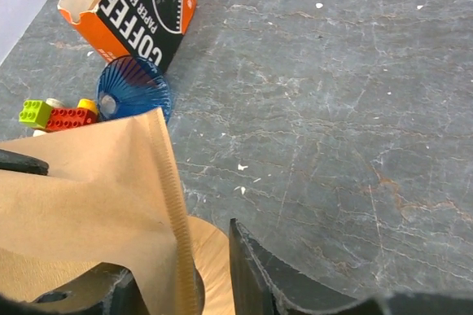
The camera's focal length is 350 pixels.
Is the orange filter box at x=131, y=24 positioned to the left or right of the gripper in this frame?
Left.
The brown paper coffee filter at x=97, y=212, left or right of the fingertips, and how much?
Left 3.2 cm.
